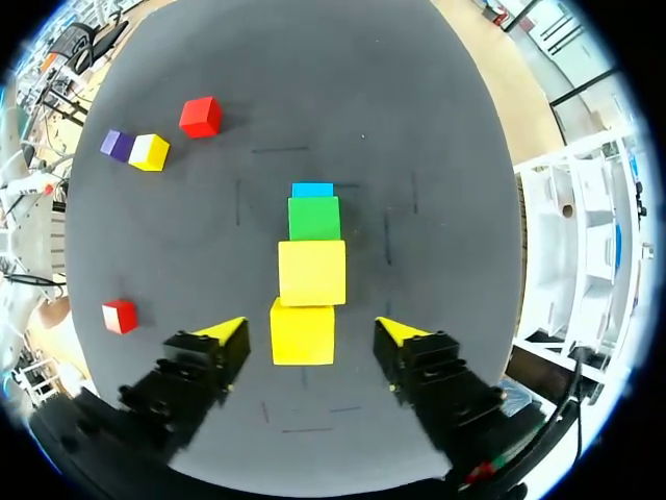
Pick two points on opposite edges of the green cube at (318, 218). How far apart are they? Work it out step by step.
True size ≈ 2.9 cm
Opposite edges: (289, 218), (339, 218)
Apparent size = 339 - 289 = 50 px
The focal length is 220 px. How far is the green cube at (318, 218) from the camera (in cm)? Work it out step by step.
Depth = focal length * true size / apparent size = 220 * 2.9 / 50 = 12.8 cm
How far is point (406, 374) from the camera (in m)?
0.066
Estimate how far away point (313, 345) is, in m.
0.098
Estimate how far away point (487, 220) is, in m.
0.198
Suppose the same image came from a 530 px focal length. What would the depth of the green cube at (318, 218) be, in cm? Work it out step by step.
Depth = focal length * true size / apparent size = 530 * 2.9 / 50 = 30.7 cm
